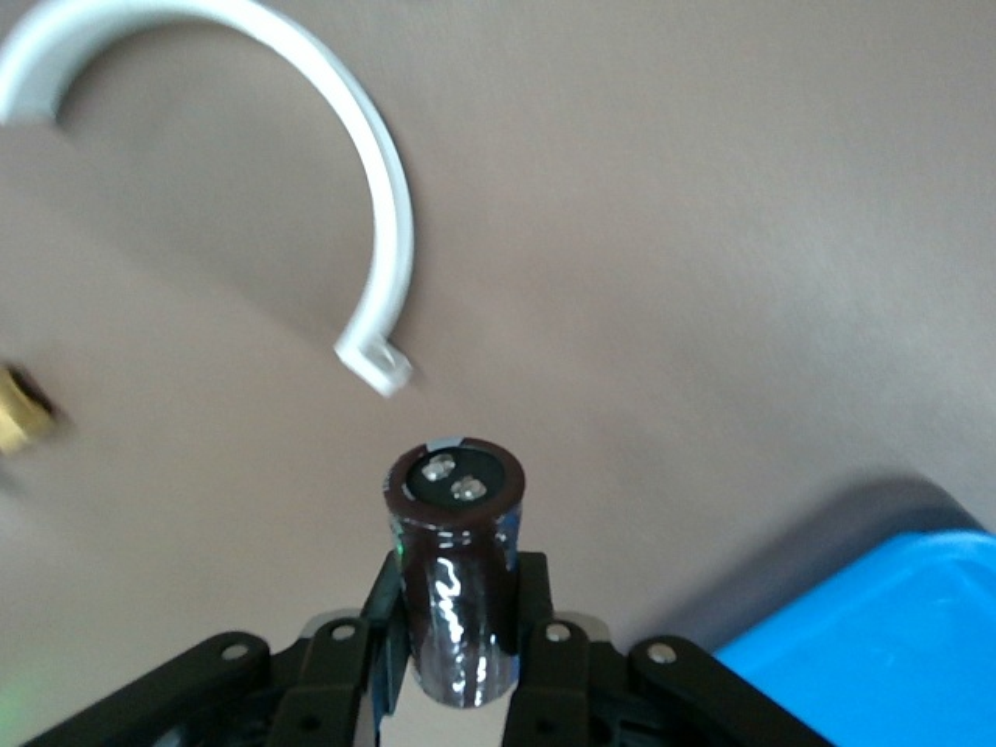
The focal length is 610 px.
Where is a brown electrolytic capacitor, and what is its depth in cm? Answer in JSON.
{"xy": [455, 489], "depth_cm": 12.4}
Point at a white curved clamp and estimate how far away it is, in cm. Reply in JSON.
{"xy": [53, 42], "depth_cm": 21.2}
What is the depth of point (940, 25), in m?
0.20
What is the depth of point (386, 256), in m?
0.23
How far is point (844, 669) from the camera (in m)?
0.32
